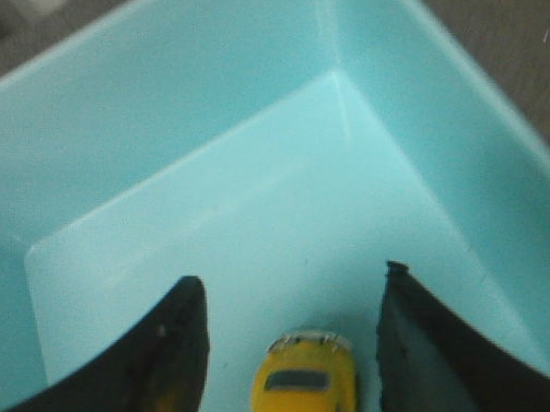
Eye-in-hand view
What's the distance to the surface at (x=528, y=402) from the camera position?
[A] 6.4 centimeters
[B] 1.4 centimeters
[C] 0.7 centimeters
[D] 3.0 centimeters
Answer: [A] 6.4 centimeters
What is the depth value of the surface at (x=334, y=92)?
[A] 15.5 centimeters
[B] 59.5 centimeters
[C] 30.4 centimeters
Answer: [C] 30.4 centimeters
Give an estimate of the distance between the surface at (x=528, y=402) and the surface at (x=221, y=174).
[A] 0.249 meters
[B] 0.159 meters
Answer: [A] 0.249 meters
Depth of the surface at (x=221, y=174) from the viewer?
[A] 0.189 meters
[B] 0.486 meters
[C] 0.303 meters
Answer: [C] 0.303 meters
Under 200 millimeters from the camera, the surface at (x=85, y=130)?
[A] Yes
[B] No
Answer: [B] No
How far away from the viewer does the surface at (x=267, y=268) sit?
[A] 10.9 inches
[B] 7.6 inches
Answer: [A] 10.9 inches
